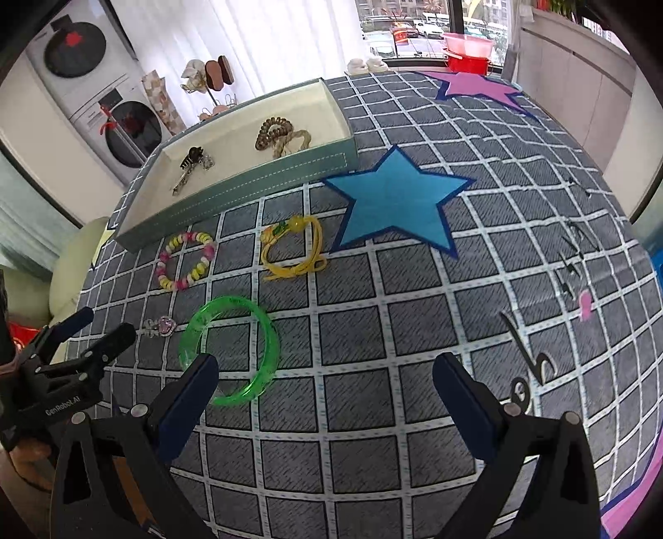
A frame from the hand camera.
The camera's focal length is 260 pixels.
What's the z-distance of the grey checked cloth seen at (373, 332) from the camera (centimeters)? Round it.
approximately 15 centimeters
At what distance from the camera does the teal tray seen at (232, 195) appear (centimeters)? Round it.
approximately 22 centimeters
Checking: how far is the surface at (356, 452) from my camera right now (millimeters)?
approximately 117 millimeters
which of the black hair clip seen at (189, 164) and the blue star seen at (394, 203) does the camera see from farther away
the black hair clip
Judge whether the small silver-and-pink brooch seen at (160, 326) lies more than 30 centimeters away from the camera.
no
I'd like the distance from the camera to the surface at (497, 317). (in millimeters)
approximately 129 millimeters
